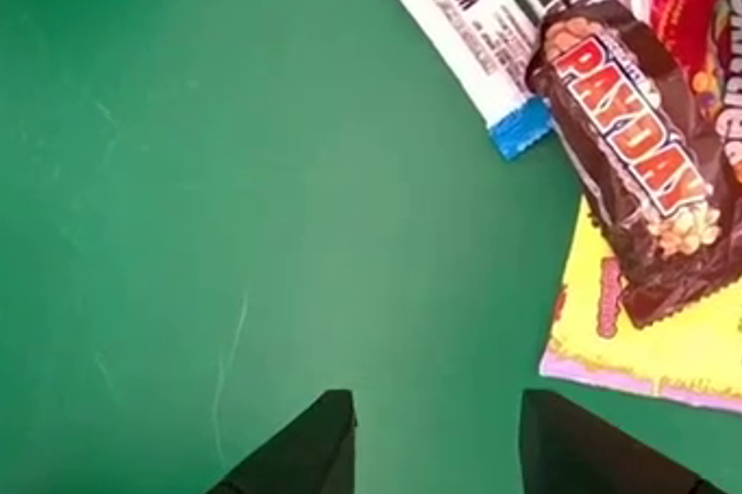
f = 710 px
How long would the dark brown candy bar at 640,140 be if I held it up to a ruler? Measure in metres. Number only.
0.092
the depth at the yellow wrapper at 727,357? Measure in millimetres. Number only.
214
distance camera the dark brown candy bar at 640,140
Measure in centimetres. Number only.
19.3
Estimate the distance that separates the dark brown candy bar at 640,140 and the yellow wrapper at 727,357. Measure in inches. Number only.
2.9
